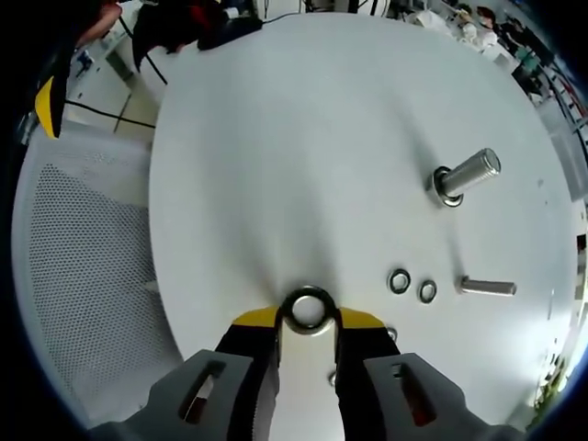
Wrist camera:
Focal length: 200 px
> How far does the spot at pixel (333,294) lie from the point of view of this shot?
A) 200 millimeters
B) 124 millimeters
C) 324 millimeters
B
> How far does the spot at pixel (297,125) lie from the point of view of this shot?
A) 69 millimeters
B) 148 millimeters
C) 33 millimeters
B
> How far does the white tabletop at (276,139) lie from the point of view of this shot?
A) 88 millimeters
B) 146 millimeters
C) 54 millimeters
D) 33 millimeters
B
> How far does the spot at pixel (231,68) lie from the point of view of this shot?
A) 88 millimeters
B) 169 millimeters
B
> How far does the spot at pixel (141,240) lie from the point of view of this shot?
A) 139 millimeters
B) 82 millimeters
A
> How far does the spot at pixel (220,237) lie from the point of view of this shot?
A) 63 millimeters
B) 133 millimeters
B
